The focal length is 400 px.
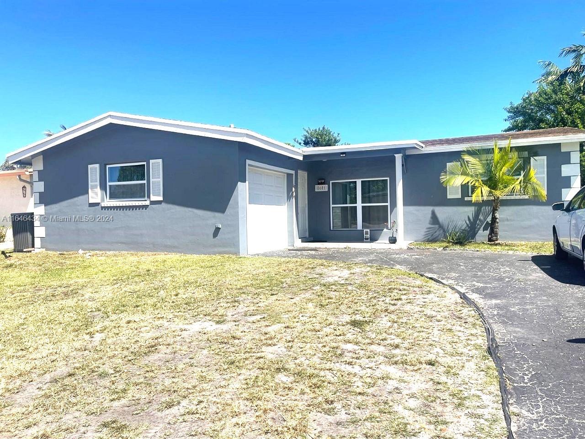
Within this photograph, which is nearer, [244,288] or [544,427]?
[544,427]

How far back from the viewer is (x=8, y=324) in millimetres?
4789

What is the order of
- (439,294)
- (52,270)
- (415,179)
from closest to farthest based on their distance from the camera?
(439,294) < (52,270) < (415,179)

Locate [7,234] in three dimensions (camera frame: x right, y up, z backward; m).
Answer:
(-13.02, -0.68, -18.45)

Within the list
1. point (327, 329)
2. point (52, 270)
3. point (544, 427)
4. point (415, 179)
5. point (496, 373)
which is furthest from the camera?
point (415, 179)

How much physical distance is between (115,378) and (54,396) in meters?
0.42

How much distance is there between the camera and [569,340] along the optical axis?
12.4 ft

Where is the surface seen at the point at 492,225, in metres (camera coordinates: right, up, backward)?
(5.84, -0.18, -11.80)

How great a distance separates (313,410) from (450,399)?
0.92m

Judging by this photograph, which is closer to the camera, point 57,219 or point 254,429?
point 254,429

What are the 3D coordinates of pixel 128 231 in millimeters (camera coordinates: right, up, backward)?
(-4826, -342, -11859)

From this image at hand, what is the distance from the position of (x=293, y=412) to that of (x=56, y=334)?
3.11 meters

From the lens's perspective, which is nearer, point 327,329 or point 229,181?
point 327,329

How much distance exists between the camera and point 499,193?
11.2m

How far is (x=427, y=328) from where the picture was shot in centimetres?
419

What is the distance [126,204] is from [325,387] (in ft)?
34.0

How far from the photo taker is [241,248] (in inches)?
416

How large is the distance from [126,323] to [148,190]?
294 inches

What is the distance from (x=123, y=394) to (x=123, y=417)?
34 cm

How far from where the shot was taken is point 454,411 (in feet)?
8.33

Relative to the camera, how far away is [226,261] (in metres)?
9.22

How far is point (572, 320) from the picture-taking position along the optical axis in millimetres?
4391

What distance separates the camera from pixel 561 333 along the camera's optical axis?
3.99m
